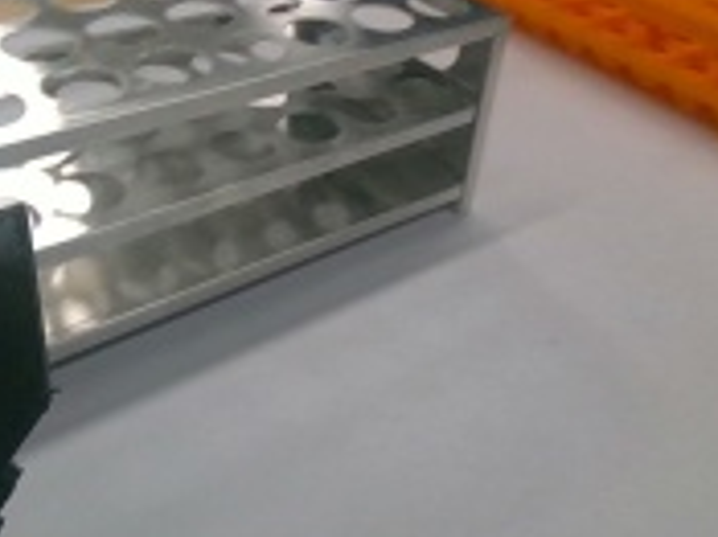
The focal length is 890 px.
Q: Need to know the nearer one: the spot at 502,272 or the spot at 650,67.
A: spot at 502,272
Q: Report the depth value at the spot at 84,407. In mm, please. Leave out the unit.
A: 228
Q: From this vantage point, how far off is the spot at 457,534? In mm, please. Leave out the unit.
A: 209
Q: How far apart, point to point, are the spot at 84,407 and the spot at 457,534? In mm, please. Leave out the unit.
A: 98
Q: does the spot at 711,100 sit closer to the lens than the spot at 473,317 does
A: No
Q: How far off is the spot at 674,407 from whoever took this picture? In mm, please. Leave out the unit.
A: 248
